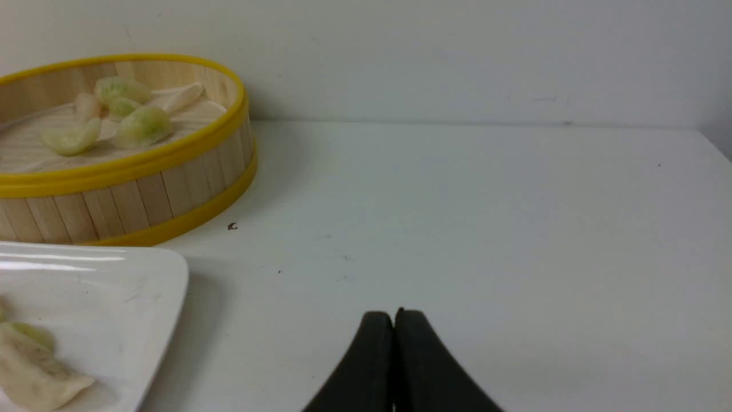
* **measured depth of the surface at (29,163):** 17.3 inches
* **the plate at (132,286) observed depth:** 13.2 inches
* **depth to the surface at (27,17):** 21.3 inches
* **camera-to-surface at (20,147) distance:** 18.2 inches
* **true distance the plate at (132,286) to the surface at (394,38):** 13.4 inches
